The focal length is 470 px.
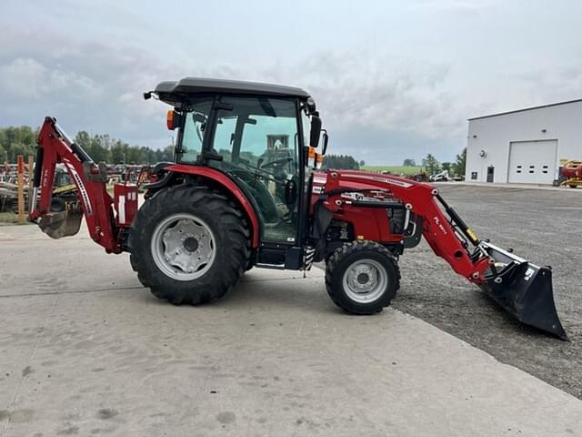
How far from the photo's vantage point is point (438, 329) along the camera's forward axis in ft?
15.1

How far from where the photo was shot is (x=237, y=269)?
16.3 feet

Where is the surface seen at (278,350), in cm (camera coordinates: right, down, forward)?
(-10, 110, 394)

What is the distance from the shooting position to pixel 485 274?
17.0ft

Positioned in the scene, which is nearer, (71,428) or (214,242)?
(71,428)

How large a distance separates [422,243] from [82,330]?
24.6 ft

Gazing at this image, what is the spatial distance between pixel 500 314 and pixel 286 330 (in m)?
2.42

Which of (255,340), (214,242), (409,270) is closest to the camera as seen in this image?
(255,340)

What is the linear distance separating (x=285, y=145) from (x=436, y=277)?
324 cm

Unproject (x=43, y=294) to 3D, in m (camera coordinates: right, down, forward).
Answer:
(-2.84, 0.87, 5.41)

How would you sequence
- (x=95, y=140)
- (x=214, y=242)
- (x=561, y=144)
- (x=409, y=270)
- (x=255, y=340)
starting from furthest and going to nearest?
1. (x=95, y=140)
2. (x=561, y=144)
3. (x=409, y=270)
4. (x=214, y=242)
5. (x=255, y=340)

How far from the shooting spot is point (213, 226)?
16.2 ft

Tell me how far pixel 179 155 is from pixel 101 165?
1148mm

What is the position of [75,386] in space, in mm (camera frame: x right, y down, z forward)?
(-1453, 1134, 3195)

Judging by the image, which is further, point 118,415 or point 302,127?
point 302,127

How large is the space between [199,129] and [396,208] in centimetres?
235

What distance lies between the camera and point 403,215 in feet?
17.9

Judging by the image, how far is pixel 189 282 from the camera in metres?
5.02

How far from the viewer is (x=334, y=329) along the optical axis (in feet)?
14.9

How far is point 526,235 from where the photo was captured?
450 inches

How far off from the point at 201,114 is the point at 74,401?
3.21 m

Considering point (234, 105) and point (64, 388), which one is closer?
point (64, 388)

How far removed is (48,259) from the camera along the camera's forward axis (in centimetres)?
746
